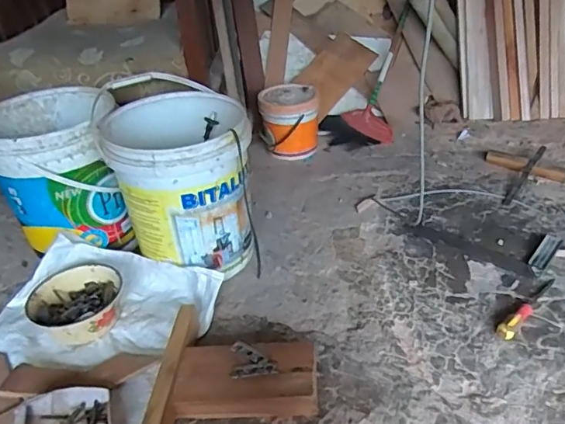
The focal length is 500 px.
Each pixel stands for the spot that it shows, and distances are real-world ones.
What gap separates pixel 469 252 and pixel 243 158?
0.589 m

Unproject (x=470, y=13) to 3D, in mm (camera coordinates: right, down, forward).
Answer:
(674, -711, 1764)

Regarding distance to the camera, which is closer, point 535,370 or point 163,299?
point 535,370

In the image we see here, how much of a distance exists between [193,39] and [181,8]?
9.2 centimetres

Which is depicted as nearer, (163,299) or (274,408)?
(274,408)

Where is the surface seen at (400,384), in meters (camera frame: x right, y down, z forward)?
(0.215, 0.316, 0.908)

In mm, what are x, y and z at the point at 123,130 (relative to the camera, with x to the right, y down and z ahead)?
(-349, -179, 1132)

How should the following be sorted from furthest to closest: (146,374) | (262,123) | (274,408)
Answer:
(262,123), (146,374), (274,408)

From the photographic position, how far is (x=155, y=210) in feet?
3.477

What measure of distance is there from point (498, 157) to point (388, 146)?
13.78 inches

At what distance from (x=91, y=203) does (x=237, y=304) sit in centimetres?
40.1

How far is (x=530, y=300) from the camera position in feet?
3.439

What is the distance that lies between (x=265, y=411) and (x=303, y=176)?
33.25 inches

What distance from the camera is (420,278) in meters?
1.142

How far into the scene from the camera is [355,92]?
1851mm

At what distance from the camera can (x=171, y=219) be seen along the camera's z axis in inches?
41.62

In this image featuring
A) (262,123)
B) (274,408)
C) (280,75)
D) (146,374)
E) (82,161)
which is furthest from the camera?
(280,75)

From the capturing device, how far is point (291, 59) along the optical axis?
1.965 m

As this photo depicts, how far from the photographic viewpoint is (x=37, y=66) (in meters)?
1.329

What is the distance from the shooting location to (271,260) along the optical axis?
1234mm

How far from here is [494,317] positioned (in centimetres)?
102.3

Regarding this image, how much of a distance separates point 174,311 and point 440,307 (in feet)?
1.865

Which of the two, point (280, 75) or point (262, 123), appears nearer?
point (262, 123)
